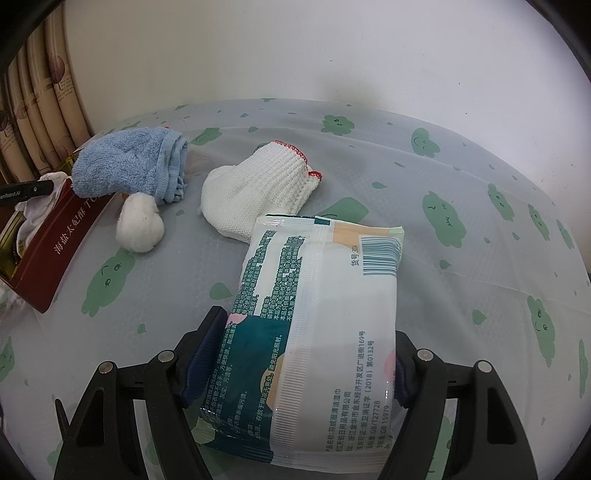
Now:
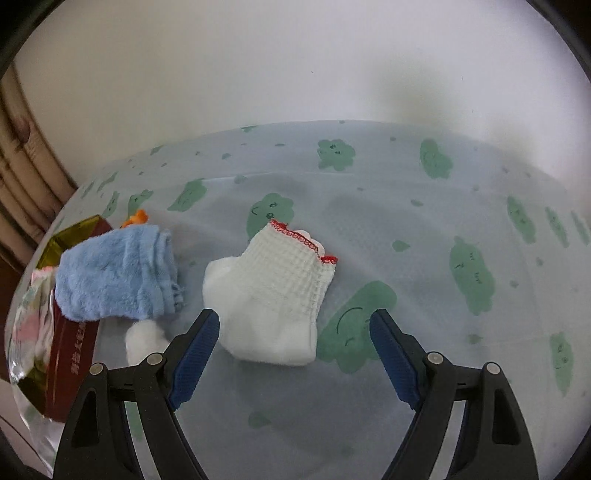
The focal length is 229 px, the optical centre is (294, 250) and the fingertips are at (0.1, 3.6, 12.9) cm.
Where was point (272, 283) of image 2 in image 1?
[264, 174]
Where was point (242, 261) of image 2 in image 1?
[243, 160]
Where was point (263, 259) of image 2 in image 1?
[262, 159]
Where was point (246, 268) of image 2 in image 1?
[246, 165]
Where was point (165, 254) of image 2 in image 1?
[181, 152]
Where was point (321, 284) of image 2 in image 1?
[305, 189]
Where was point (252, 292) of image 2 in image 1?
[246, 180]
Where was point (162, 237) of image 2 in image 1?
[182, 139]
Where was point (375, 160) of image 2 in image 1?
[370, 133]
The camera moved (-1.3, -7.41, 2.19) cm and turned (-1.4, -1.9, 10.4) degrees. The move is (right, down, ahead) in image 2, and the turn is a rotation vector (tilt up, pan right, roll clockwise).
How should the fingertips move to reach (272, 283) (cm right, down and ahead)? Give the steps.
Match in image 1: (264, 174)
Lens distortion: small
Corrected for the turn = (264, 174) rotated by (1.4, 1.9, -10.4) degrees = (258, 174)
Disparity in y = 174 - 283 = -109 px
Pixels from centre = 174 - 250 = -76 px
Depth = (focal length · move down - pixels from centre · move ahead) / disparity = (229 · (-7.41) - (-76) · 2.19) / (-109) = (-1696.89 - (-166.44)) / (-109) = -1530.45 / (-109) = 14.0 cm
Right of the camera = (x - centre x) · depth / focal length = (272 - 294) · 14.0 / 229 = -1.3 cm
Down from the camera = (y - centre y) · depth / focal length = (283 - 250) · 14.0 / 229 = 2.0 cm
From the fingertips = (right, down, depth) - fingertips = (-1.3, 2.0, 14.0) - (0.1, 3.6, 12.9) = (-1.4, -1.6, 1.1) cm
Would closing now pinch that exact spot? maybe
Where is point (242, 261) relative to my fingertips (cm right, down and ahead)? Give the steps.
Match in image 1: (243, 160)
Lens distortion: small
Corrected for the turn = (243, 160) rotated by (1.4, 1.9, -10.4) degrees = (235, 164)
Disparity in y = 164 - 261 = -97 px
Pixels from centre = 164 - 250 = -86 px
Depth = (focal length · move down - pixels from centre · move ahead) / disparity = (229 · (-7.41) - (-86) · 2.19) / (-97) = (-1696.89 - (-188.34)) / (-97) = -1508.55 / (-97) = 15.6 cm
Right of the camera = (x - centre x) · depth / focal length = (242 - 294) · 15.6 / 229 = -3.5 cm
Down from the camera = (y - centre y) · depth / focal length = (261 - 250) · 15.6 / 229 = 0.7 cm
From the fingertips = (right, down, depth) - fingertips = (-3.5, 0.7, 15.6) - (0.1, 3.6, 12.9) = (-3.6, -2.9, 2.7) cm
Would closing now pinch that exact spot? no
